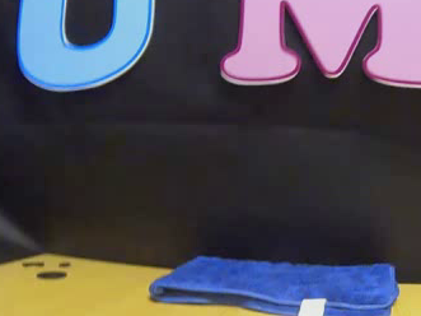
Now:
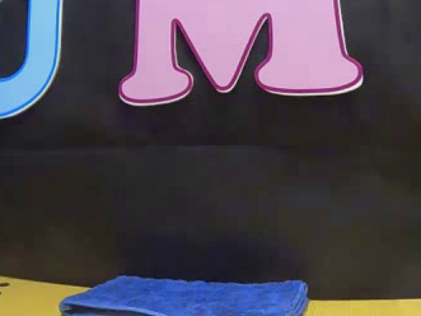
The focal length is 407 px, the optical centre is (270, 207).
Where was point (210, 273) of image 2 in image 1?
[296, 255]
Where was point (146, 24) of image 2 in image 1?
[253, 3]
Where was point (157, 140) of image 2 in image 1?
[253, 120]
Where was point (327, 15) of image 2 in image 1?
out of view
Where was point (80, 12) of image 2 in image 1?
out of view
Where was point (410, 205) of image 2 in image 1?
out of view
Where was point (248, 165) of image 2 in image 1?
[350, 150]
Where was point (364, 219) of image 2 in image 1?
out of view
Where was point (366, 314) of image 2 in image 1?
out of view
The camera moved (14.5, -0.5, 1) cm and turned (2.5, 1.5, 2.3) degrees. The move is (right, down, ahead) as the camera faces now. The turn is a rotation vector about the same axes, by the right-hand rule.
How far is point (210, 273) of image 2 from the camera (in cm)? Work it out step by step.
Match in image 1: (296, 255)
Lens distortion: too large to triangulate
Depth ~ 71.1 cm
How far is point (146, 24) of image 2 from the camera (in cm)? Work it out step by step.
Match in image 1: (253, 3)
Lens distortion: too large to triangulate
Depth ~ 58.8 cm
